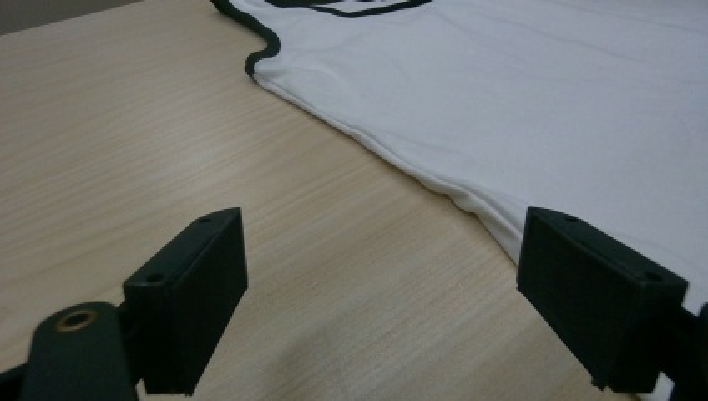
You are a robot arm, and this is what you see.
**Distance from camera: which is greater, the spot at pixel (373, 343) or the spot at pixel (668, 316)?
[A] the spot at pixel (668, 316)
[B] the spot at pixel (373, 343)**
B

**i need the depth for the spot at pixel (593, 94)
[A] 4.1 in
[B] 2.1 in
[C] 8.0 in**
C

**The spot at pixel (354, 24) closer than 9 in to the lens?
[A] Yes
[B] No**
B

